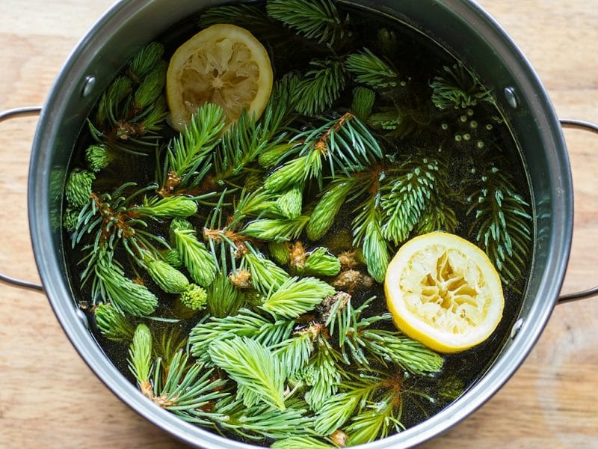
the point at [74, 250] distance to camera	19.5 in
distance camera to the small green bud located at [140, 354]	18.9 in
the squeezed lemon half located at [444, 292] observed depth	18.9 in
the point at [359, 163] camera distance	19.6 in
